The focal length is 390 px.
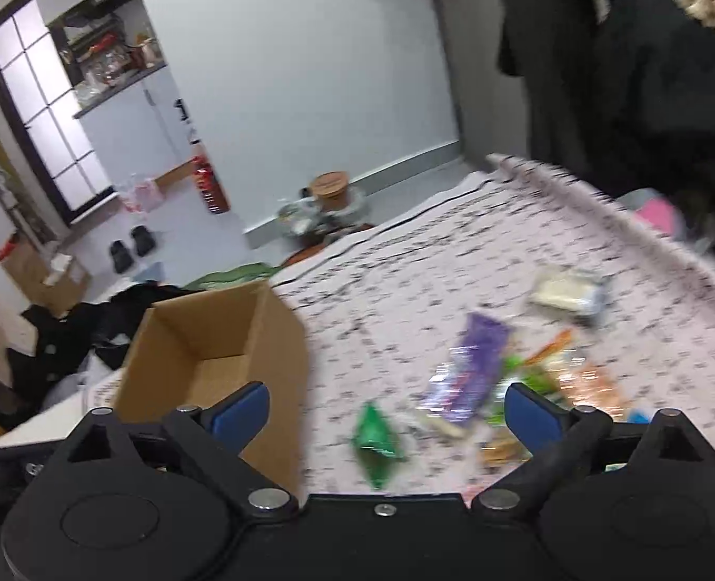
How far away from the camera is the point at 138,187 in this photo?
2.052 metres

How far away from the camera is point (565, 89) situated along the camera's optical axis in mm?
337

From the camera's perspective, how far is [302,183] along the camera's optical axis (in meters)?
1.410

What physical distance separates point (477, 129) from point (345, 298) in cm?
118.7

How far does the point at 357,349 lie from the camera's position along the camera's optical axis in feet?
1.271

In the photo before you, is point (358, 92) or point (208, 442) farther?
point (358, 92)

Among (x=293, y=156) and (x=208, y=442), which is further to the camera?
(x=293, y=156)

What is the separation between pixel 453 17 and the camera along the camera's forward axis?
1.092 metres

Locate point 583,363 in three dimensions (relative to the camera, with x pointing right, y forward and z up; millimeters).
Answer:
(176, 269, -58)

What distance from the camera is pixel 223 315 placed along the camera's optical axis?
1.250 feet

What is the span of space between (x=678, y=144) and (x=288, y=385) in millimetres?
436

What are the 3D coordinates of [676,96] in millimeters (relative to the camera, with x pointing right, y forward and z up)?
(310, 254, 193)

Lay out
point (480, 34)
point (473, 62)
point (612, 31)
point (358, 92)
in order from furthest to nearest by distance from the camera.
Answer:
1. point (358, 92)
2. point (473, 62)
3. point (480, 34)
4. point (612, 31)

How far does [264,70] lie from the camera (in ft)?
3.672

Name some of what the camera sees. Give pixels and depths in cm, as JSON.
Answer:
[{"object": "box", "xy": [275, 344], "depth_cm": 32.5}, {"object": "purple packet", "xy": [472, 365], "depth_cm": 30.1}, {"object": "green packet", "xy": [377, 444], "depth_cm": 26.8}]

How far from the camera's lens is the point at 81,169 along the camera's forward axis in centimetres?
239.5

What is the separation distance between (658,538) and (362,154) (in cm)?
149.1

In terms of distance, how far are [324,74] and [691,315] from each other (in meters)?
1.268
